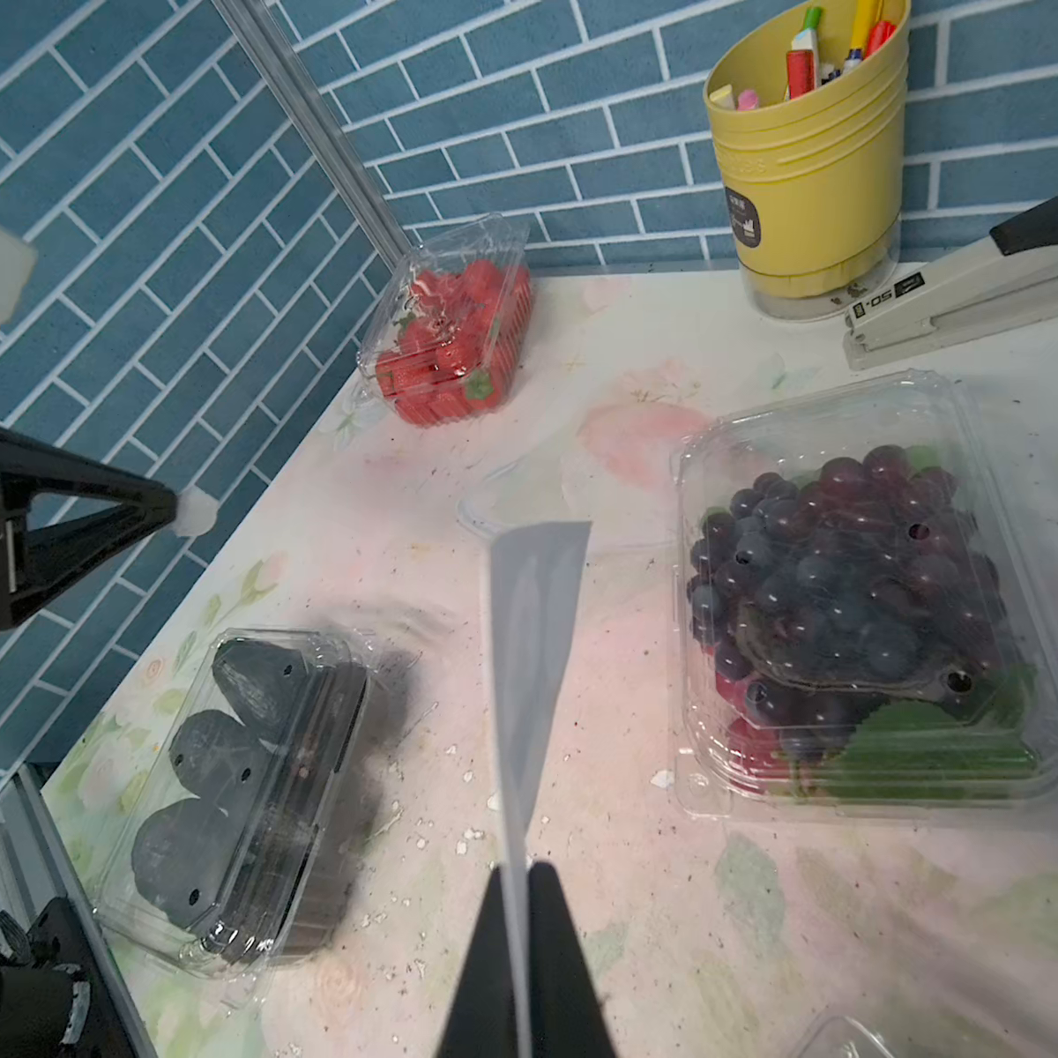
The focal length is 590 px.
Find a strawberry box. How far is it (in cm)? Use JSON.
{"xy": [440, 354], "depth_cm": 55.0}
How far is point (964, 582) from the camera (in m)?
0.247
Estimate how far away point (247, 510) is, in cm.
76.8
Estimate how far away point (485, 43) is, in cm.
52.6
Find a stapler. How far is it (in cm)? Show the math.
Pixel: (1045, 266)
Edges: (981, 239), (1016, 327)
Span in pixels = sqrt((1016 - 981)^2 + (327 - 239)^2) = 95 px
True span ≈ 5.9 cm
Depth = focal length * true span / span in pixels = 590 * 5.9 / 95 = 36.6 cm
